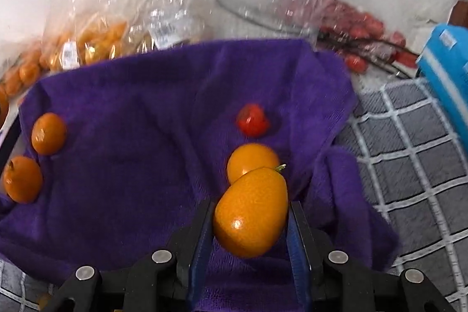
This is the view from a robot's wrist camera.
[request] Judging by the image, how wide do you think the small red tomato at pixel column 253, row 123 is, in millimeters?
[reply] 21 mm
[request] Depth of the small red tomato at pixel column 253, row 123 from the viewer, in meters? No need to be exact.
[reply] 0.18 m
